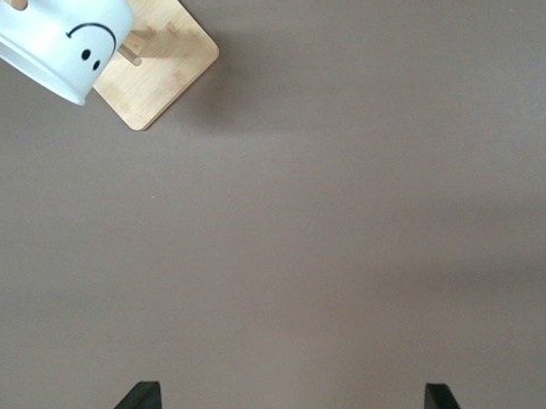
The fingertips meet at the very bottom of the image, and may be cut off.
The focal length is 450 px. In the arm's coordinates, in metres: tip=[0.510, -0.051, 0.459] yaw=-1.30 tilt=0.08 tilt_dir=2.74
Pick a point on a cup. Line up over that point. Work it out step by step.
Cup: at (66, 37)
Where the gripper would land: (330, 233)
Error right in the image ≈ -0.181 m
Error up in the image ≈ 0.187 m
Image right, in the arm's axes = (cos(yaw), sin(yaw)) = (cos(-1.30), sin(-1.30)) = (0.267, -0.964)
Image up, in the arm's axes = (-sin(yaw), cos(yaw)) = (0.964, 0.267)
Move = error right * image right + error up * image up = -0.181 * (0.267, -0.964) + 0.187 * (0.964, 0.267) = (0.132, 0.224) m
Target = tip + move = (0.510, -0.051) + (0.132, 0.224) = (0.642, 0.173) m
Length of the move = sqrt(0.132^2 + 0.224^2) = 0.260 m
Lined up already (within 0.02 m)? 0.260 >= 0.02, so no
